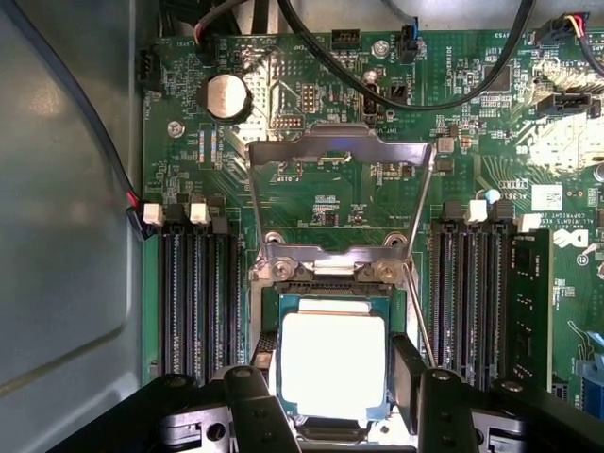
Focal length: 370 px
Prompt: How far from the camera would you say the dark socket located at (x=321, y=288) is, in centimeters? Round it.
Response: 16 cm

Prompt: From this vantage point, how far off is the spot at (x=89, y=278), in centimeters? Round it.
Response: 14 cm

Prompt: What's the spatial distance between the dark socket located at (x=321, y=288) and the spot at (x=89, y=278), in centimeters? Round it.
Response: 9 cm

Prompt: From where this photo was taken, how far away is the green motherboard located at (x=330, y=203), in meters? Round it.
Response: 0.17 m

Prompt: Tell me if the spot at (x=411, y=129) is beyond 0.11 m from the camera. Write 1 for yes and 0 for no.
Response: 1

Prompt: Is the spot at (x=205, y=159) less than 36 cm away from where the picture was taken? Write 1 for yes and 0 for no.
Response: 1

